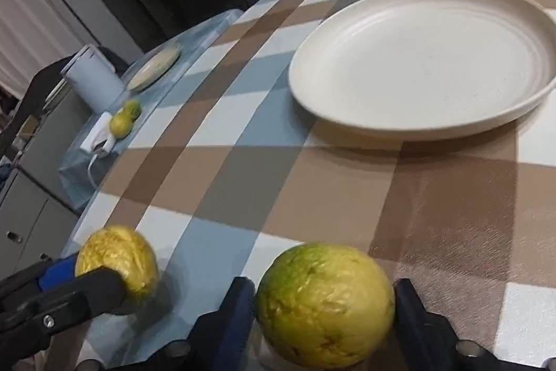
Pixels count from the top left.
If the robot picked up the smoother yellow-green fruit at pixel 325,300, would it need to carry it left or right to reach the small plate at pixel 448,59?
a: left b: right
b: right
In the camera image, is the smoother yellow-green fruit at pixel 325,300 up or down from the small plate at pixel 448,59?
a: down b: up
a: down
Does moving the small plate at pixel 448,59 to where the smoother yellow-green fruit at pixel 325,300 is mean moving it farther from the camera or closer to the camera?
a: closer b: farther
a: closer
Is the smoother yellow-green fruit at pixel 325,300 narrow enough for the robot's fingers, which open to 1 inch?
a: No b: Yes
a: No
